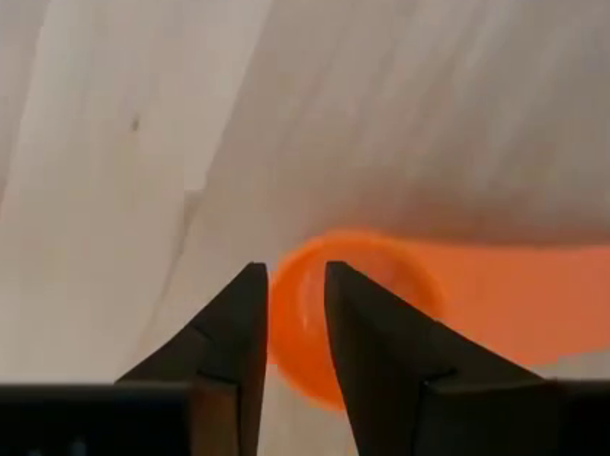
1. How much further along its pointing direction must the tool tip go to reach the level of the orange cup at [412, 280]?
32 mm
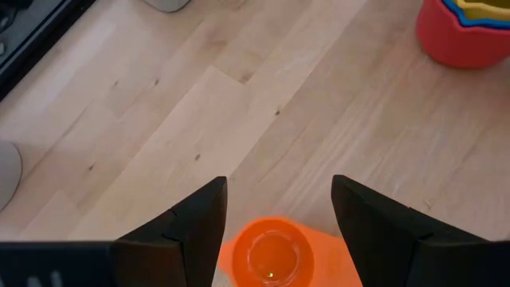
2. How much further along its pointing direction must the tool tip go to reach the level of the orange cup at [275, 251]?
58 mm
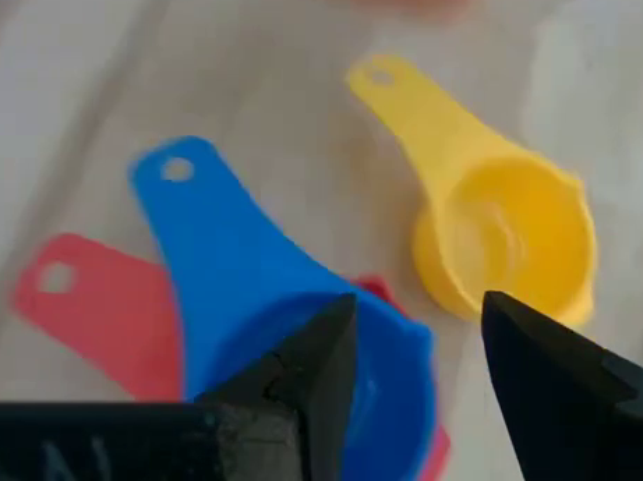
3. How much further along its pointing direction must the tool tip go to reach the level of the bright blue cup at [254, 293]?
26 mm
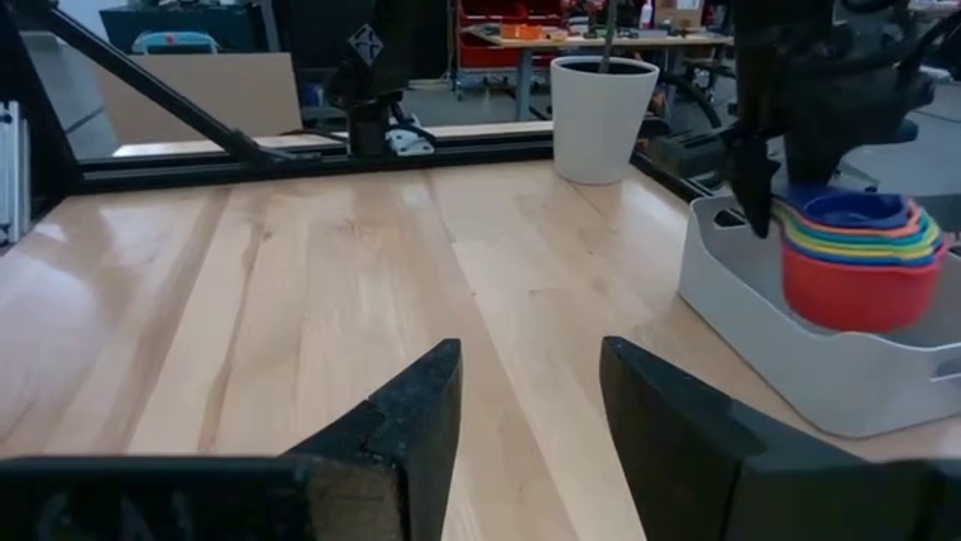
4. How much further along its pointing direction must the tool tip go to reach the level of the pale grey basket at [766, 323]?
199 mm
